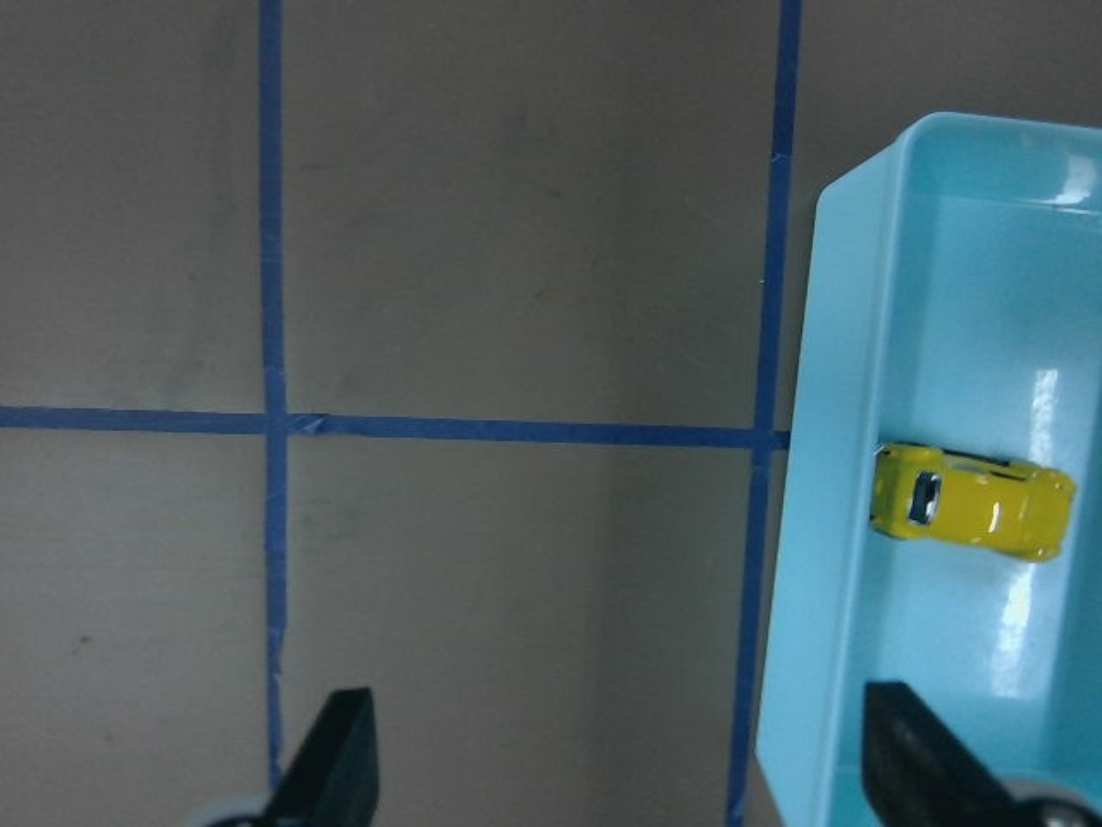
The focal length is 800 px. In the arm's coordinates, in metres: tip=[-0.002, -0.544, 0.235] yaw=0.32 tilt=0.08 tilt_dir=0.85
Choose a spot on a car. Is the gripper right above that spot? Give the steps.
Car: at (1008, 507)
Spot straight below the gripper: (547, 496)
Error right in the picture ≈ 0.217 m
Error up in the picture ≈ -0.008 m
Picture right, in the arm's axes = (cos(yaw), sin(yaw)) = (cos(0.32), sin(0.32)) = (0.949, 0.315)
Picture up, in the arm's axes = (-sin(yaw), cos(yaw)) = (-0.315, 0.949)
Move = error right · picture right + error up · picture up = 0.217 · (0.949, 0.315) + (-0.008) · (-0.315, 0.949) = (0.208, 0.061) m
Target = tip + move = (-0.002, -0.544) + (0.208, 0.061) = (0.206, -0.483) m
Length of the move = √(0.208² + 0.061²) = 0.217 m
Lined up (within 0.02 m)? 0.217 ≥ 0.02, so no
